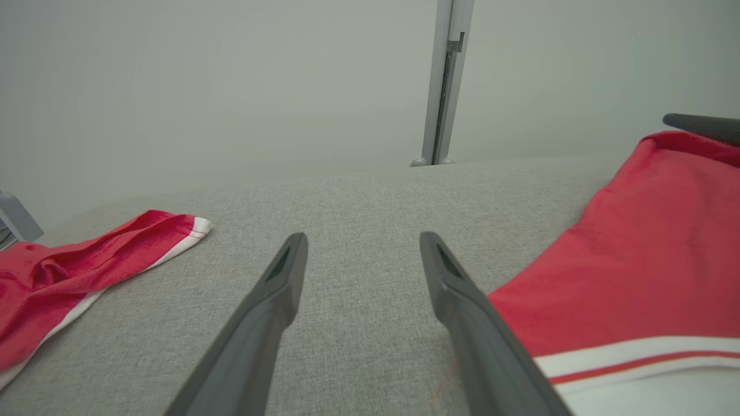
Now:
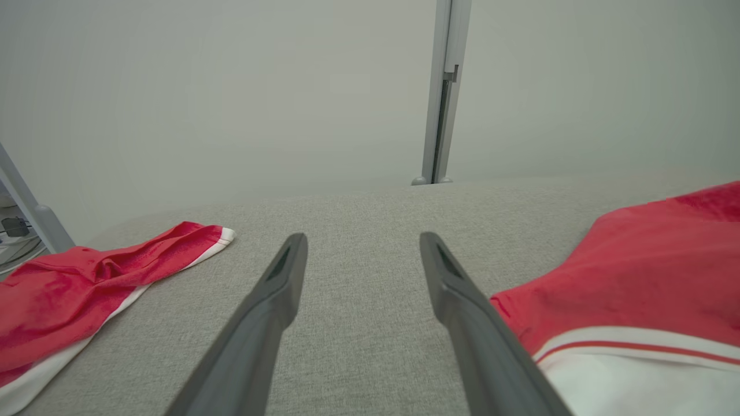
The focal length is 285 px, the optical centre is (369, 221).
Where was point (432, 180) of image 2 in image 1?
[433, 161]
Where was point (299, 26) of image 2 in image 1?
out of view
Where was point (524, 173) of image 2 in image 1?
[530, 154]
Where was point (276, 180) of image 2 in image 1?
[264, 162]
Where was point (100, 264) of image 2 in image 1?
[39, 267]
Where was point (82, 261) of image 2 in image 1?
[18, 262]
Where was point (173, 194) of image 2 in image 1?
[150, 178]
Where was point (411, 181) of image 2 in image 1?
[410, 162]
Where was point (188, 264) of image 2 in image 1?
[152, 264]
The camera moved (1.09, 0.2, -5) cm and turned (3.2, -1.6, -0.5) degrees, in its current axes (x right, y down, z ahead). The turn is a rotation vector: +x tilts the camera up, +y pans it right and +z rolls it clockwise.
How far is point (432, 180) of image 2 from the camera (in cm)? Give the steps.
In image 1: (433, 161)
Lens distortion: small
With the camera's turn undone = (433, 161) rotated by (-3.2, 1.6, 0.5) degrees = (441, 178)
Parallax in x = 441 − 432 = 9 px, too small to triangulate
Depth ≈ 78.7 cm
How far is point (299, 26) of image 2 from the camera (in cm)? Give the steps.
In image 1: out of view, so can't triangulate
Depth ≈ 55.3 cm
